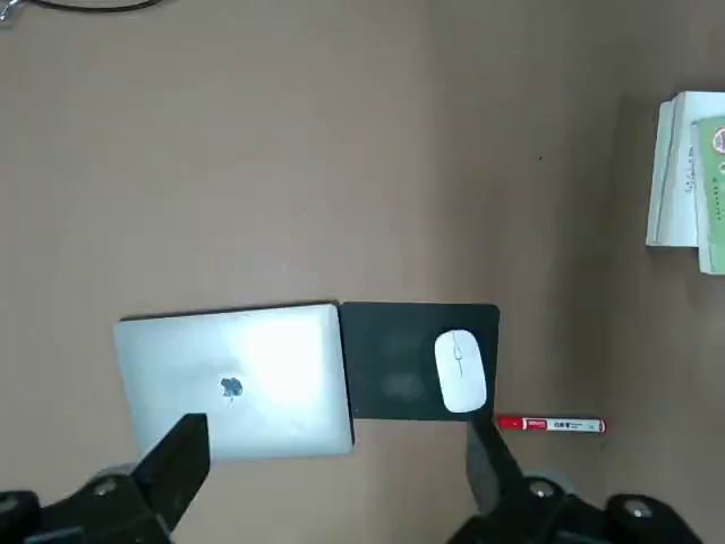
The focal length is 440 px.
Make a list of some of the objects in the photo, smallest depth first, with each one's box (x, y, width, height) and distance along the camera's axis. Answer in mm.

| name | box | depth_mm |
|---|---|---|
| white computer mouse | [434, 330, 53, 83] | 564 |
| black mouse pad | [340, 303, 160, 117] | 586 |
| red marker pen | [496, 416, 110, 18] | 588 |
| silver laptop | [114, 305, 238, 154] | 595 |

